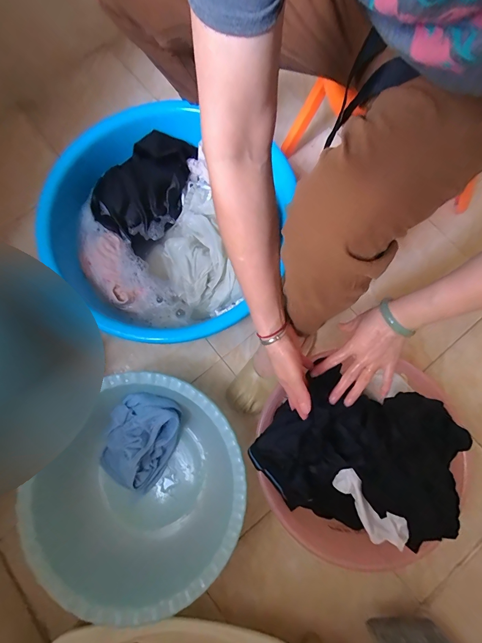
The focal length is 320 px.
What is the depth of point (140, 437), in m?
0.584
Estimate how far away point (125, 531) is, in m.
0.527
